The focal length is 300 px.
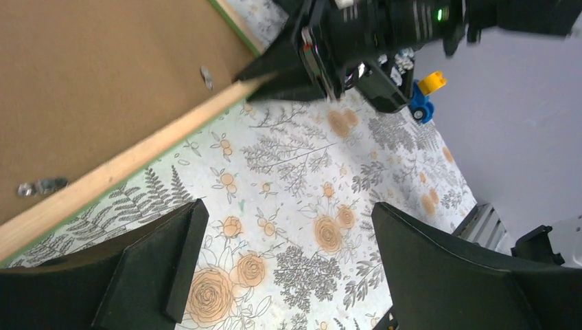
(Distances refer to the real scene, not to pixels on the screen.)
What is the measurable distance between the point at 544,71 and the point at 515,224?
343mm

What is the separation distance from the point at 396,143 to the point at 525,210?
40.9 cm

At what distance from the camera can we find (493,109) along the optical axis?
0.66 meters

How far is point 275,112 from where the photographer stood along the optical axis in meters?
0.35

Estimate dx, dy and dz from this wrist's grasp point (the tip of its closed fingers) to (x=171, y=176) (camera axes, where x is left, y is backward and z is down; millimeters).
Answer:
(96, -89, -12)

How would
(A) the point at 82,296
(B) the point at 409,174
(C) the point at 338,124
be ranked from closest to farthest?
(A) the point at 82,296 → (C) the point at 338,124 → (B) the point at 409,174

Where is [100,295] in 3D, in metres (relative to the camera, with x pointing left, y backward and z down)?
(0.045, -0.068, 0.030)

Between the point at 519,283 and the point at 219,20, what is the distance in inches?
14.37

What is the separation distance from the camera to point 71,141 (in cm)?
19.6

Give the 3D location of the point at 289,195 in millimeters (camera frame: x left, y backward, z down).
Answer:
(3, -311, 29)

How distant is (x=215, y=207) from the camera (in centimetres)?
25.1

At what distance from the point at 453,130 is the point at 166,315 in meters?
0.78

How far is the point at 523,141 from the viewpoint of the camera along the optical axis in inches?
25.30

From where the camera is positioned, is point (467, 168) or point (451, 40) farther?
point (467, 168)

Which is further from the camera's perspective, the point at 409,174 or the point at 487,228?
the point at 487,228

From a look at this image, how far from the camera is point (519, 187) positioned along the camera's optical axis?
668 millimetres

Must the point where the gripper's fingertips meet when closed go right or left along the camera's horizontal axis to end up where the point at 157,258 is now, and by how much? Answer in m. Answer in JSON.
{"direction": "left", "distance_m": 0.042}

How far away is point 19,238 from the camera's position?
15.9 centimetres

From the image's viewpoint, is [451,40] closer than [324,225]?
Yes

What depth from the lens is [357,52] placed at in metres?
0.28

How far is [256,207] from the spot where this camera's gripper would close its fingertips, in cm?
13.3

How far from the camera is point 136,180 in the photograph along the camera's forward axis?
0.719ft

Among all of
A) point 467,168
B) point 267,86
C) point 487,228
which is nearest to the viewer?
point 267,86

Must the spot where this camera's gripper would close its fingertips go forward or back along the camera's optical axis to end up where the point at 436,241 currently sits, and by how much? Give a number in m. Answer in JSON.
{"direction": "back", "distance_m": 0.059}

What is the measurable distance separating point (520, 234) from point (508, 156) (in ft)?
0.62

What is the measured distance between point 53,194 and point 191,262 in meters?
0.12

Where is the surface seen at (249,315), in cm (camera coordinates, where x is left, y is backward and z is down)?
(3.4, -23.2, 11.6)
